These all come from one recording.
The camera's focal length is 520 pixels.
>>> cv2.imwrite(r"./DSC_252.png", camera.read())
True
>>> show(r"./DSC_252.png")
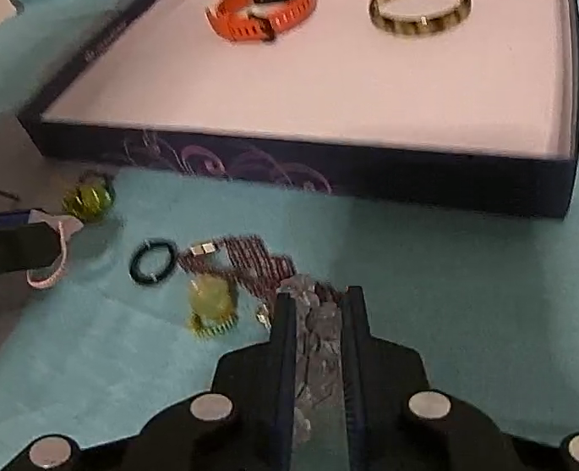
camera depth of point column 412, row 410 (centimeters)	8
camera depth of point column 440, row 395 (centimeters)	8
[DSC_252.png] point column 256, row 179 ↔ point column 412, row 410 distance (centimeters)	16
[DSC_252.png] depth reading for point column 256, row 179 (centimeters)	23
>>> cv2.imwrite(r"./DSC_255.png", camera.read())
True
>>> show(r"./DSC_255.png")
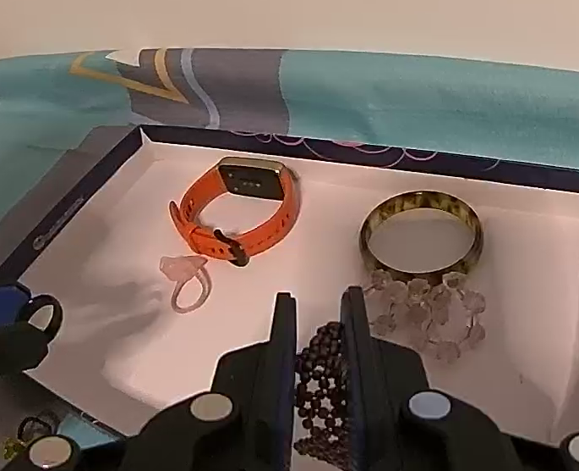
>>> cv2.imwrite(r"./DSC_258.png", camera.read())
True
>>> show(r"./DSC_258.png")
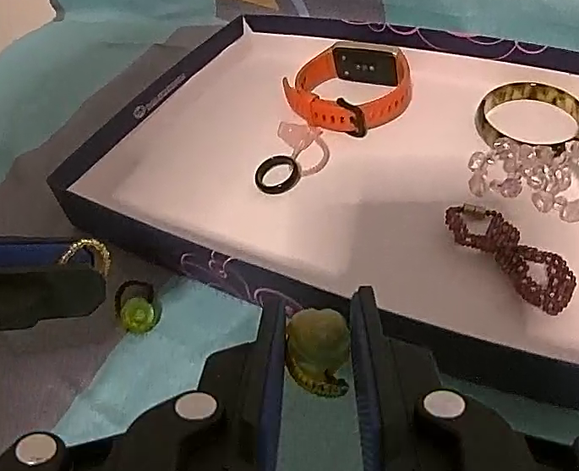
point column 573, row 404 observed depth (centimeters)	15
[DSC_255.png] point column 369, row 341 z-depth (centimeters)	10
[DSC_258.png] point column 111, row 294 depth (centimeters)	23
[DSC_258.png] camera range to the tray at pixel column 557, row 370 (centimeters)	14
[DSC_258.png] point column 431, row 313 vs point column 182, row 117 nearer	point column 431, row 313
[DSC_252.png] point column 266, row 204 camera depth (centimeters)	22
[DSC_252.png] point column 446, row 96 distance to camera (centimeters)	23
